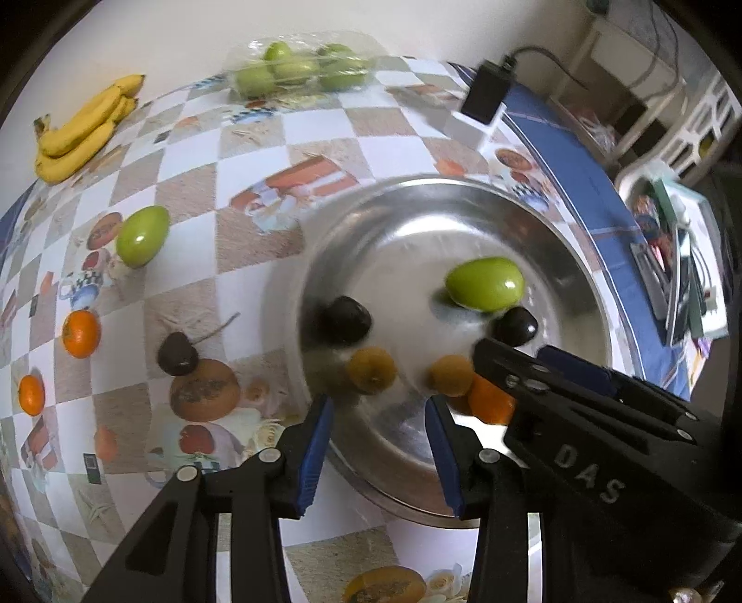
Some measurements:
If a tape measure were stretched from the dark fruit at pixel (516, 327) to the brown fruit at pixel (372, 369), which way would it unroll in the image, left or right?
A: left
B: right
A
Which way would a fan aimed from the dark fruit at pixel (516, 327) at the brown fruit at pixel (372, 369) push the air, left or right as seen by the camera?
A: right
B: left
B
